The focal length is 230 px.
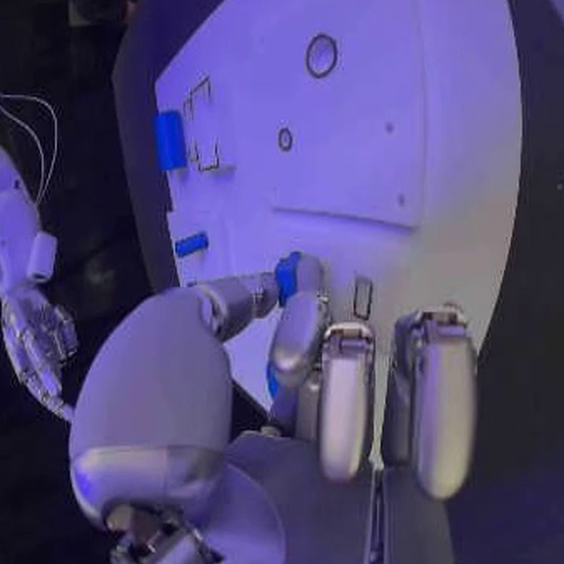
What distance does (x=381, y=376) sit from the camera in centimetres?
14.2

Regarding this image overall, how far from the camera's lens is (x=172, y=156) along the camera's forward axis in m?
0.234

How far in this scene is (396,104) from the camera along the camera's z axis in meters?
0.096

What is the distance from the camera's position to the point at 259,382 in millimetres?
242

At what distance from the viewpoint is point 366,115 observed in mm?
108

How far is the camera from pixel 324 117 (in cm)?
12.5

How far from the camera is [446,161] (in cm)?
8.8

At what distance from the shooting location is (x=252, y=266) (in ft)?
0.668

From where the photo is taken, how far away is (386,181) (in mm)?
112
